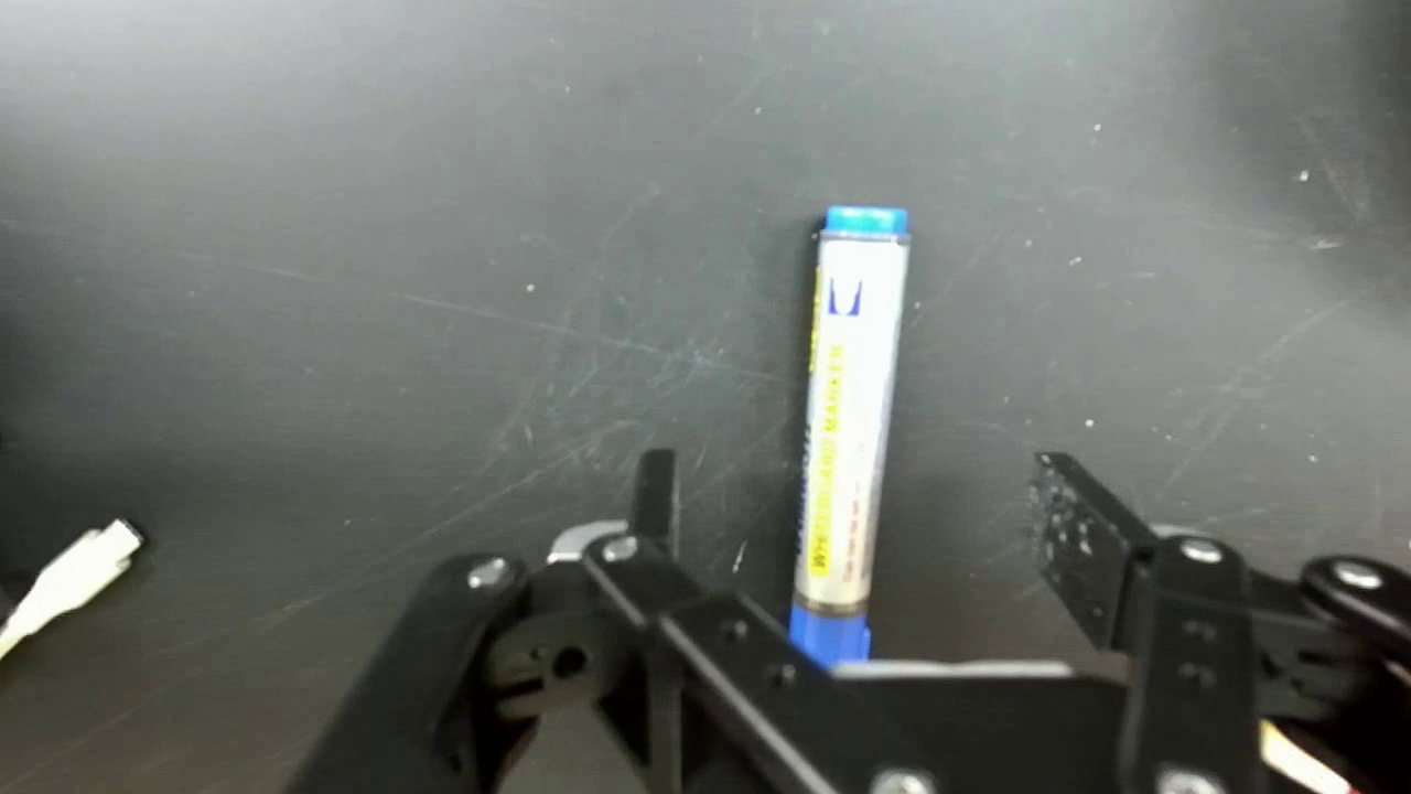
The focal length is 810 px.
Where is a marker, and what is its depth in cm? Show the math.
Position in the image: (855, 407)
Edges: (804, 432), (887, 441)
Span in the image = √((887 − 804)² + (441 − 432)²) = 83 px
Physical span ≈ 1.9 cm
Depth = focal length × physical span ÷ span in the image = 810 × 1.9 ÷ 83 = 18.5 cm
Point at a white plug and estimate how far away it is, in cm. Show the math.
Position in the image: (83, 585)
Edges: (45, 566), (80, 608)
Span in the image = √((80 − 45)² + (608 − 566)²) = 55 px
Physical span ≈ 1.3 cm
Depth = focal length × physical span ÷ span in the image = 810 × 1.3 ÷ 55 = 19.1 cm
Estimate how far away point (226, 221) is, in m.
0.178
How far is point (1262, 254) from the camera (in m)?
0.186
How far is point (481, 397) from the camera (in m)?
0.190
